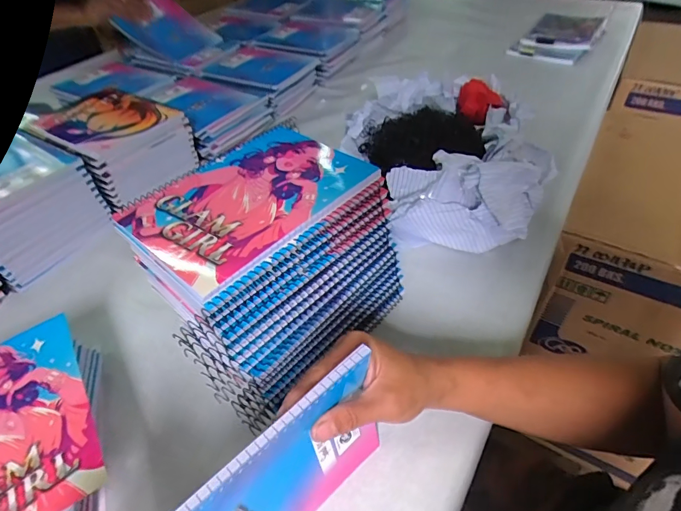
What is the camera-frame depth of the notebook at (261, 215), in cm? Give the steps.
Opposite edges: (114, 222), (377, 170)
Real size across the view ~ 24.0 cm
Size in pixels = sqrt((377 - 114)**2 + (222 - 170)**2) = 268 px
Focal length ~ 410 px
Depth = focal length * real size / size in pixels = 410 * 24.0 / 268 = 36.7 cm
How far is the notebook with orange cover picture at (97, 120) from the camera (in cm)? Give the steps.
Opposite edges: (28, 126), (186, 122)
Real size across the view ~ 24.0 cm
Size in pixels = sqrt((186 - 28)**2 + (126 - 122)**2) = 158 px
Depth = focal length * real size / size in pixels = 410 * 24.0 / 158 = 62.3 cm
